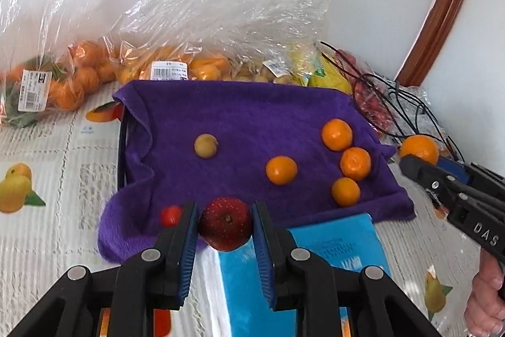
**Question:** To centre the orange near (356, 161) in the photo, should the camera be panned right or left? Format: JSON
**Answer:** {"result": "right"}

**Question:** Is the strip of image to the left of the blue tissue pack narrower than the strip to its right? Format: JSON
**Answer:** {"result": "no"}

